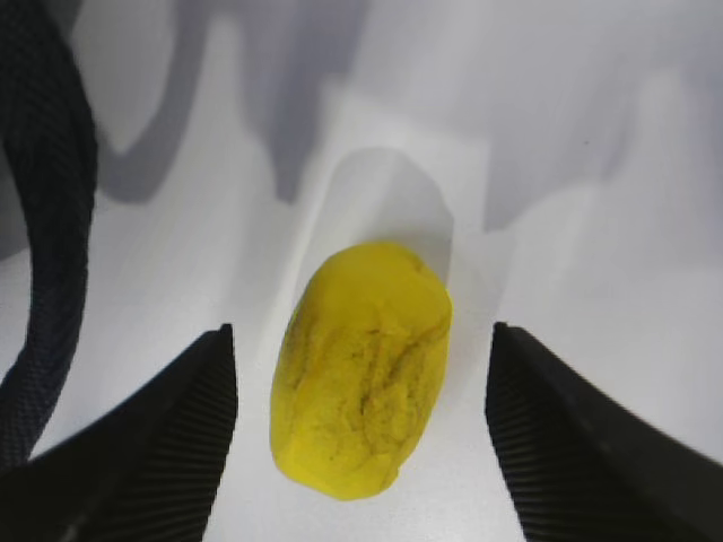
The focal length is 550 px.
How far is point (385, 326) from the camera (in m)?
0.137
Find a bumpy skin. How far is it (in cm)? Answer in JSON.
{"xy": [363, 360], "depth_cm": 13.8}
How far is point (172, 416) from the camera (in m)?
0.085
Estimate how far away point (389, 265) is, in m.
0.147
